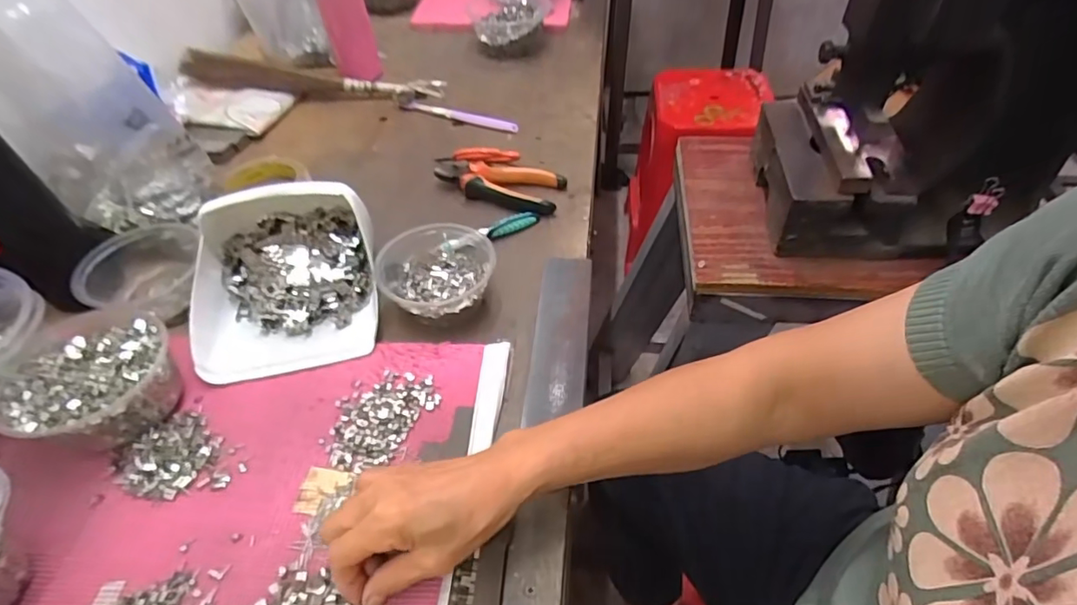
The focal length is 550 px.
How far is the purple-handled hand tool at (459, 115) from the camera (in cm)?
76.0
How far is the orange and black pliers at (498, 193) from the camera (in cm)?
64.5
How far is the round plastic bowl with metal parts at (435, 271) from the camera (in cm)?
52.5
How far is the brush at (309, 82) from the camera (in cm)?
77.9
